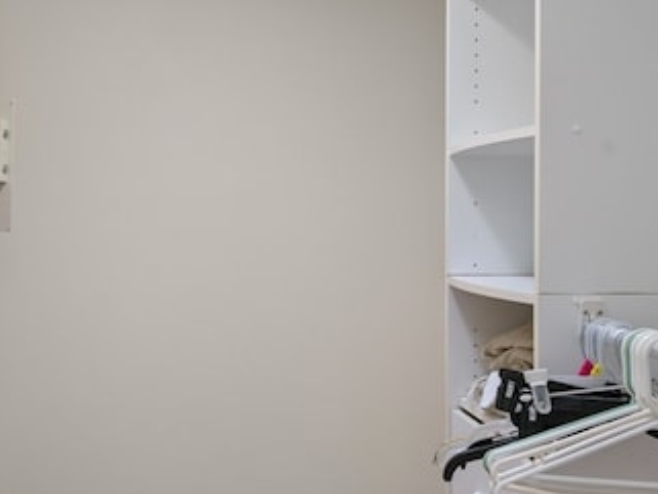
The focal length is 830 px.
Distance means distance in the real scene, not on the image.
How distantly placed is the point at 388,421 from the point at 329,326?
0.40 m

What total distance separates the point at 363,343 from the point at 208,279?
596 millimetres

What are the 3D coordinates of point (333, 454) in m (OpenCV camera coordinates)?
(0.01, 0.73, 2.93)

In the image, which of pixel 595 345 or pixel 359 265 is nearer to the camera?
pixel 595 345

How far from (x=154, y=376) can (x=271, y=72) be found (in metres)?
1.14

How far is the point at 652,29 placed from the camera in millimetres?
1546

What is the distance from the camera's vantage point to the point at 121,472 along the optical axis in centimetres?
283

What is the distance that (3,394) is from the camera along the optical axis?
277 cm

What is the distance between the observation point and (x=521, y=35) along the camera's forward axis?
204 cm

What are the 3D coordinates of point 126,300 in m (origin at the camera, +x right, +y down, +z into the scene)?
(-0.71, 0.19, 2.84)

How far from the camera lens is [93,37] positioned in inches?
111

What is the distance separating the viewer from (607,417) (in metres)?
1.29

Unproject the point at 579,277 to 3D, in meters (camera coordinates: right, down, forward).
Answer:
(0.44, 0.06, 1.54)

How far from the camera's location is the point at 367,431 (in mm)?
2950

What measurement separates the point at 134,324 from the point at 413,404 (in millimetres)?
1026

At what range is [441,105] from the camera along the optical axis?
9.84ft

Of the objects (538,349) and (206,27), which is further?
(206,27)

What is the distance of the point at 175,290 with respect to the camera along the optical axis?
2.86m

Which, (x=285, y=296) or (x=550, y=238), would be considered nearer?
(x=550, y=238)

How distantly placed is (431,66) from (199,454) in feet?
5.22

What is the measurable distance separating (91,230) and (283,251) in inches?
26.8
